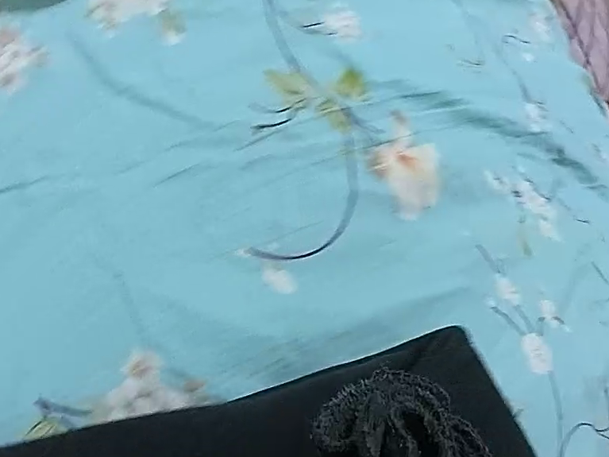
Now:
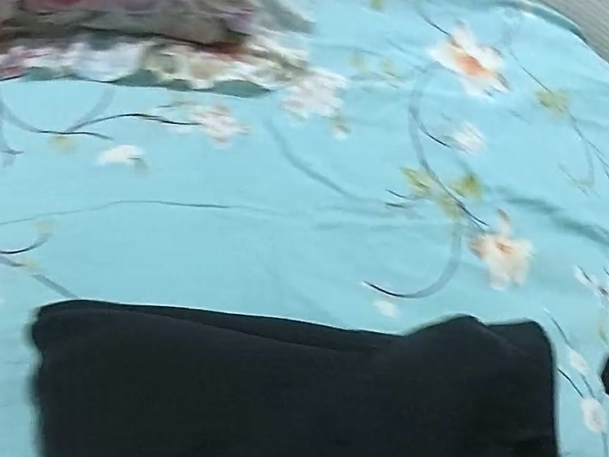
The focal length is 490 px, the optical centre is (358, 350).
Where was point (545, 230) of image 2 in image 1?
[446, 129]
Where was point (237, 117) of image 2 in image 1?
[28, 40]
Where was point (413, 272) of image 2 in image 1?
[304, 218]
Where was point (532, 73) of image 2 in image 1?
out of view
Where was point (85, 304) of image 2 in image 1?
out of view
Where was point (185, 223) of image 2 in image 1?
out of view
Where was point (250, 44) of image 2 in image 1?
out of view
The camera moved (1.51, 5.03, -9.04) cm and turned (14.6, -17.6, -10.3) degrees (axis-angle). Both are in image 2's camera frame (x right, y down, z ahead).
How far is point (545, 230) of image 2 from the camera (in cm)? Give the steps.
Same point in image 1: (446, 129)
Lens distortion: too large to triangulate
Depth by eye ≈ 38.9 cm
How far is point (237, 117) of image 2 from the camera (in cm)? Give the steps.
Same point in image 1: (28, 40)
Lens distortion: too large to triangulate
Depth by eye ≈ 31.8 cm
